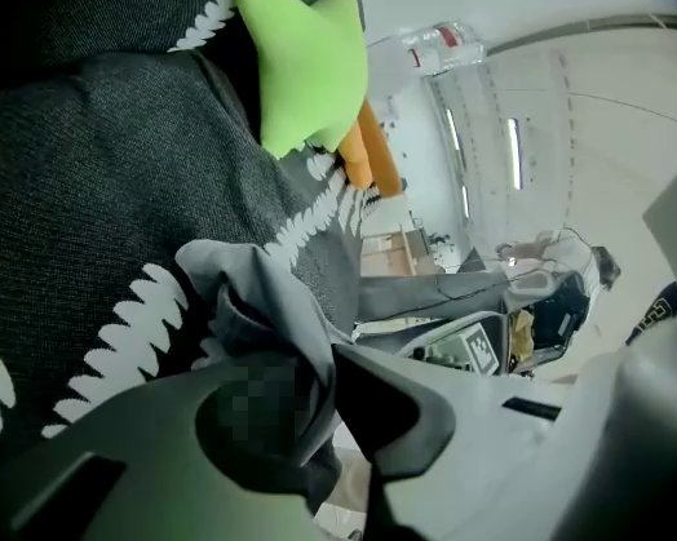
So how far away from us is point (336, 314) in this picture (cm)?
Roughly 33.1 cm.
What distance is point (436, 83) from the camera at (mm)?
Roughly 3304 mm.
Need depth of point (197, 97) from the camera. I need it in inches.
That's 5.1 in.
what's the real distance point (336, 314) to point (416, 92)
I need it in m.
Around 5.878 m, point to point.
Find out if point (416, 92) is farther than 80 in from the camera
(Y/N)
Y
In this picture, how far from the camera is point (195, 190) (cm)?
It's about 13.7 cm away.
